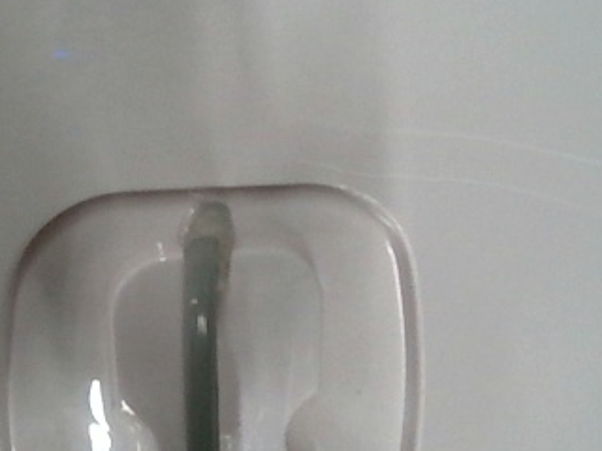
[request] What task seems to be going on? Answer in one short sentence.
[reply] No clear task can be made out, as the photo only shows a close view of a glossy rounded piece with a dark bar against a pale surface.
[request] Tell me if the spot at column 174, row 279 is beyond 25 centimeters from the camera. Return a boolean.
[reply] False
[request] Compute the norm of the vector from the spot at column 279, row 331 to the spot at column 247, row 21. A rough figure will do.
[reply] The distance is about 7 centimeters.
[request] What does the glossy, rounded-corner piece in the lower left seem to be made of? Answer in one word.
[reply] Plastic
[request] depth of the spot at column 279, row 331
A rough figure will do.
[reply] Depth: 16 centimeters.
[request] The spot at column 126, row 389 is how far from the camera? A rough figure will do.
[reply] About 16 centimeters from the camera.
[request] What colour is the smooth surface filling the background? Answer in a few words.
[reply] Pale greyish white
